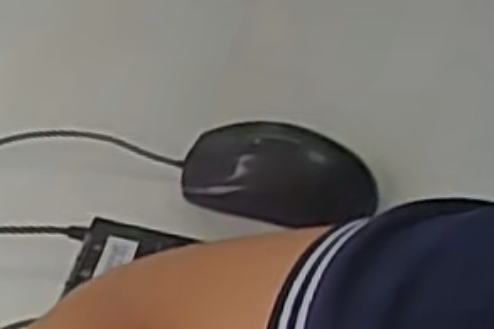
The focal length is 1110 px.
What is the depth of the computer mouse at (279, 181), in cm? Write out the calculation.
Edge pixels: (185, 156), (378, 198)
Real span ≈ 10.6 cm
Apparent span = √((378 - 185)² + (198 - 156)²) = 198 px
Depth = focal length · real span / apparent span = 1110 · 10.6 / 198 = 59.4 cm
